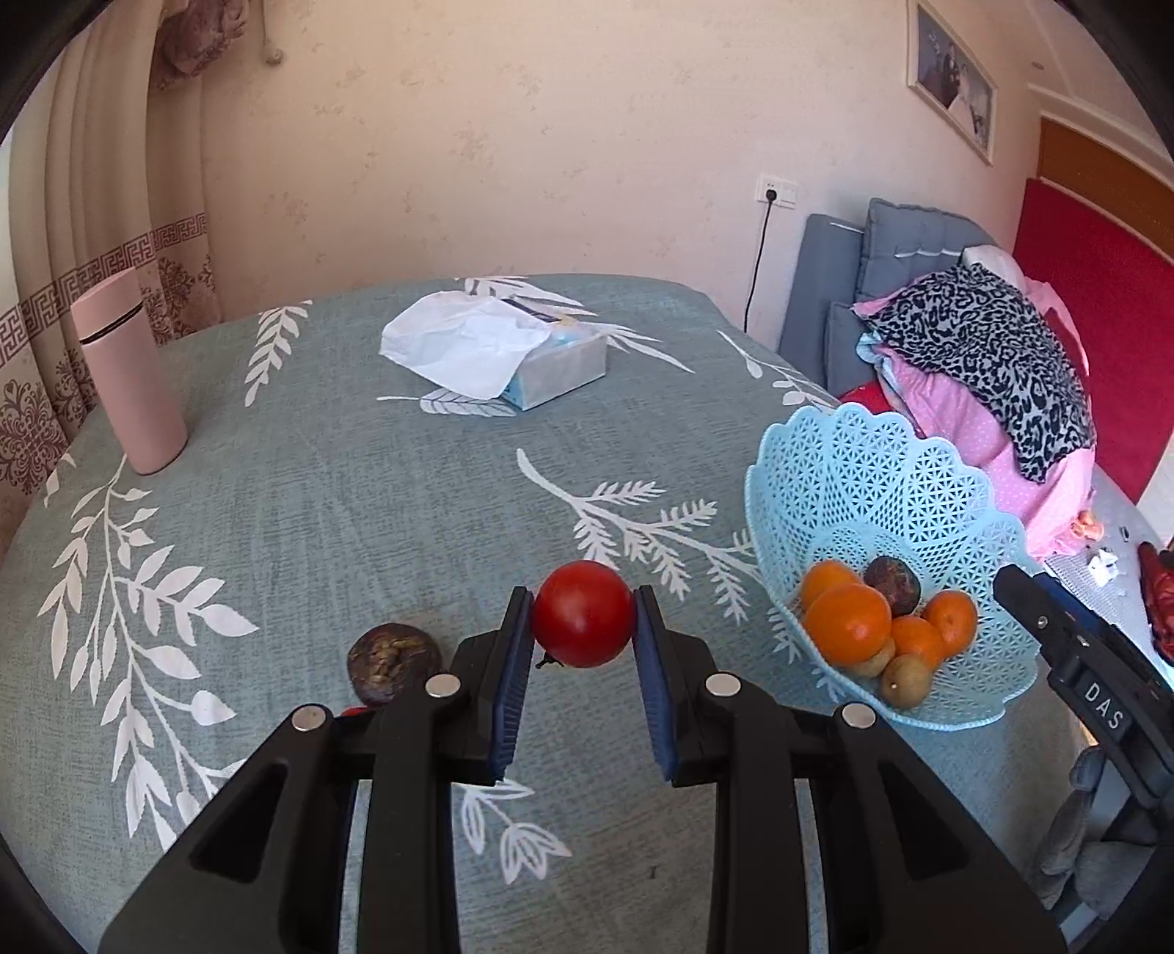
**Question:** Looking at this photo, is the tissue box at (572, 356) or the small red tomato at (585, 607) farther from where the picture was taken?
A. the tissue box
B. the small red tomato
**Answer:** A.

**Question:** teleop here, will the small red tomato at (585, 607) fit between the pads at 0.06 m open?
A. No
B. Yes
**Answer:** B.

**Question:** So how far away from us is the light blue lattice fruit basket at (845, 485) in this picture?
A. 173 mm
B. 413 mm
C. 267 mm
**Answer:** C.

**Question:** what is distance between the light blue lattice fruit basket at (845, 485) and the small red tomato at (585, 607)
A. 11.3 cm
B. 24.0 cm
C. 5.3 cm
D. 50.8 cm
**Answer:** B.

